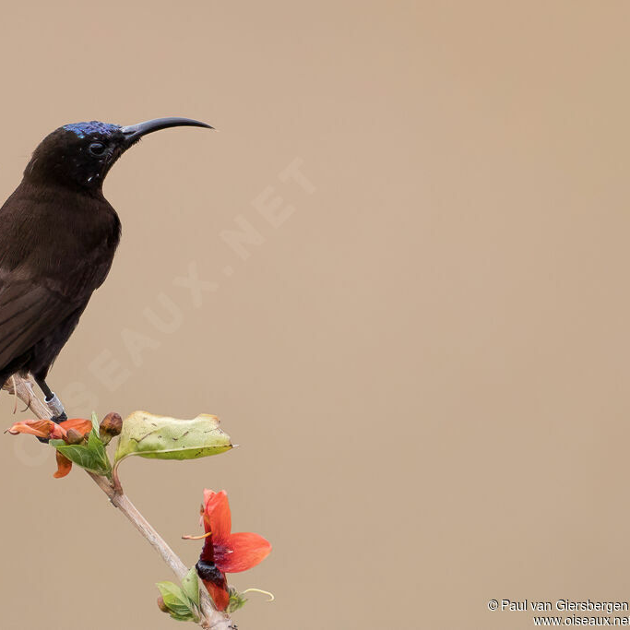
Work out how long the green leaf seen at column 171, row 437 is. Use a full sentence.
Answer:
A ruler laid along the green leaf seen at column 171, row 437 would read about 3.0 cm.
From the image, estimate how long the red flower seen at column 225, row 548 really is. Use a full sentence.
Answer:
Lengthwise, the red flower seen at column 225, row 548 comes in at around 3.2 cm.
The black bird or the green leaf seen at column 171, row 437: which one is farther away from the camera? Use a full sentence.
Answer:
Of the black bird and the green leaf seen at column 171, row 437, the one with the larger depth is the black bird.
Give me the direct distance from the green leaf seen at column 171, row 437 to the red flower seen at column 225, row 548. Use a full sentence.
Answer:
The red flower seen at column 225, row 548 lies at a distance from the green leaf seen at column 171, row 437 of about 3.4 cm.
